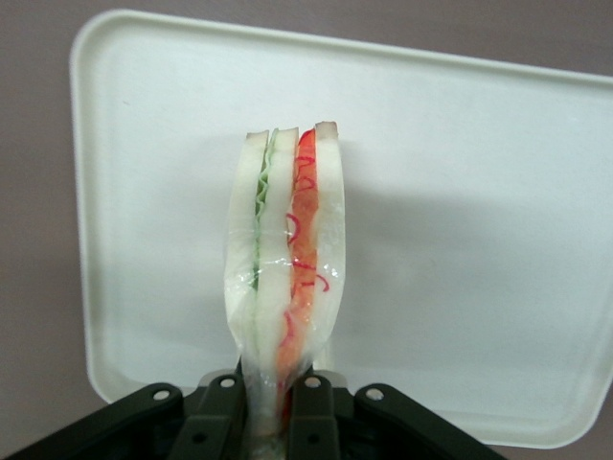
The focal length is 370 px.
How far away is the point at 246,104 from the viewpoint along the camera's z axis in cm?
22.4

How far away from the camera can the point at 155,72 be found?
21.8cm

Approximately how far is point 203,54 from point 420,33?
4.98 inches

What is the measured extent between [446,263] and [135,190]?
8.34 inches

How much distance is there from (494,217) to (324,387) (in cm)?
18.5

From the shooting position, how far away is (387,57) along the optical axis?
0.217 meters

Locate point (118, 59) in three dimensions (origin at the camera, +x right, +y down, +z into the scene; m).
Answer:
(-0.111, -0.102, 0.215)

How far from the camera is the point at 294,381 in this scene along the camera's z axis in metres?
0.119

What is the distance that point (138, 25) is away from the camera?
21.1cm

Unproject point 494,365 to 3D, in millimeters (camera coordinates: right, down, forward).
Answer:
(139, 98, 277)

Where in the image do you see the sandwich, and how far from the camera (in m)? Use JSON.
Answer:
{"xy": [285, 288], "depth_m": 0.138}

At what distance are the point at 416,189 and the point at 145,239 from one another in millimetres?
181

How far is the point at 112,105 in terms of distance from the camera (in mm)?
223

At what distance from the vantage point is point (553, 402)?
28.7cm

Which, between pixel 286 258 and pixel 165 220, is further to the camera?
pixel 165 220

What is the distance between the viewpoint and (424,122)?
0.746 feet

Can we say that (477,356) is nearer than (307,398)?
No

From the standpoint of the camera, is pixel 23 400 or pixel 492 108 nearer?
pixel 492 108
